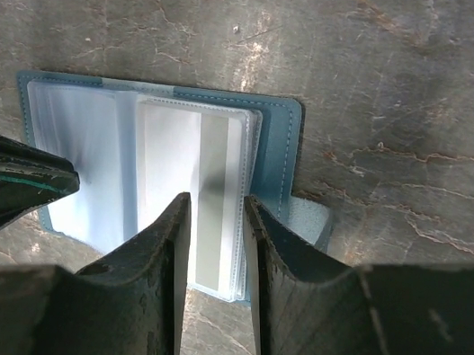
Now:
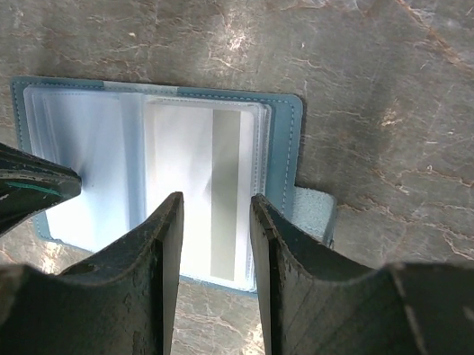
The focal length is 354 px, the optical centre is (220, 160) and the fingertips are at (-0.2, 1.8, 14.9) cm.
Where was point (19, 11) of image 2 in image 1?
out of view
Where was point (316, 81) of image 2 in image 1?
[255, 65]
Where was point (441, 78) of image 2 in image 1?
[378, 47]
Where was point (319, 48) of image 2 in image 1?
[254, 30]
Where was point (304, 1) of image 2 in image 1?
out of view
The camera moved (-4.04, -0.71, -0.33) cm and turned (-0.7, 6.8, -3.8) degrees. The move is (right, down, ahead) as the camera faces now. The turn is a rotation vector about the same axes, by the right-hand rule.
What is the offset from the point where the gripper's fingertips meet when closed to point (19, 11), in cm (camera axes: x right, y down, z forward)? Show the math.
Same point in image 1: out of view, so can't triangulate
Depth: about 19.1 cm
Right of the camera: about -11.0 cm
Down from the camera: about -8.2 cm
From the fingertips = (right, down, depth) - fingertips = (-11.0, -8.2, 19.1) - (-0.2, 1.8, 14.9) = (-10.8, -10.0, 4.2) cm
Between the fingers? no
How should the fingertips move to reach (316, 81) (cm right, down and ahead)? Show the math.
Same point in image 1: (255, 65)
Lens distortion: small
With the camera's turn undone = (255, 65) rotated by (0.7, -6.8, 3.8) degrees = (219, 62)
Disparity in x = 219 - 316 = -97 px
Pixels from centre = 219 - 220 = -1 px
Depth = (focal length * move right - pixels from centre * move ahead) / disparity = (354 * (-4.04) - (-1) * (-0.33)) / (-97) = (-1430.16 - 0.33) / (-97) = -1430.49 / (-97) = 14.7 cm
Right of the camera = (x - centre x) * depth / focal length = (316 - 220) * 14.7 / 354 = 4.0 cm
Down from the camera = (y - centre y) * depth / focal length = (81 - 160) * 14.7 / 354 = -3.3 cm
From the fingertips = (right, down, depth) - fingertips = (4.0, -3.3, 14.7) - (-0.2, 1.8, 14.9) = (4.2, -5.1, -0.2) cm
Between the fingers? no
